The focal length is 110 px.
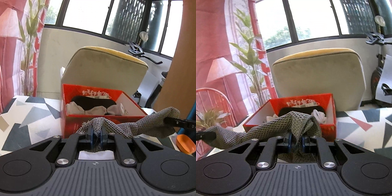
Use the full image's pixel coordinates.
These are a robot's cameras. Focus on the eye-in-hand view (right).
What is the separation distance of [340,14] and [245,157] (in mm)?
2066

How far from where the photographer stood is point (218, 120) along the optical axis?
0.539m

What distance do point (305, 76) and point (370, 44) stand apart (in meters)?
0.943

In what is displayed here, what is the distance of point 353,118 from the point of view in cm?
47.2

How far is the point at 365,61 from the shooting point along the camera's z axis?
1.405 metres

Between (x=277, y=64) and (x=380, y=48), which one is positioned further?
(x=380, y=48)

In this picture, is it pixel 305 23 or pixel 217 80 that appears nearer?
pixel 217 80

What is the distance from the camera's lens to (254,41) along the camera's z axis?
2.699 ft

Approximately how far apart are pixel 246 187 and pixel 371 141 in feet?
1.370

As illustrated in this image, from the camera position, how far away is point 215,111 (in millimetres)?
523

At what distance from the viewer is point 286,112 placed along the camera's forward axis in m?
0.528

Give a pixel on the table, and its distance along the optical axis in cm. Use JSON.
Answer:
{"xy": [385, 128], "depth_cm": 33.7}

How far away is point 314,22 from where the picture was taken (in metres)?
1.504

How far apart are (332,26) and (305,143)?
191.6 cm

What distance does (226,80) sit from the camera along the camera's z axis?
0.601 metres

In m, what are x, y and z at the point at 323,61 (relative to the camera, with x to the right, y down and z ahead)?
(0.117, -0.144, 0.420)

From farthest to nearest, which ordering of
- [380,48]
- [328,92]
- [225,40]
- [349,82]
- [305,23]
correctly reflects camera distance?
[305,23] → [380,48] → [225,40] → [328,92] → [349,82]

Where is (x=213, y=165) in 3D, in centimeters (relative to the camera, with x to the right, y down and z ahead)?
(-4.9, 3.9, 4.5)
